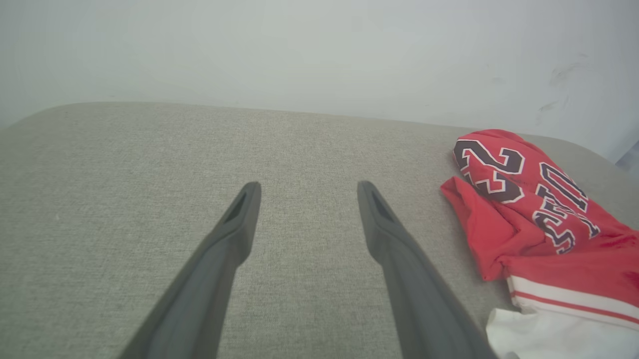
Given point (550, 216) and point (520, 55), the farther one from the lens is point (520, 55).
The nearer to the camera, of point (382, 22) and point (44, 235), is point (44, 235).
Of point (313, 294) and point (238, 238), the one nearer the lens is point (238, 238).
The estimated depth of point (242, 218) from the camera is 8.3 cm.
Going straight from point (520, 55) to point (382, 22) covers 37.0 cm.
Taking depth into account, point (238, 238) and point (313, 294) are 11.9 cm apart.
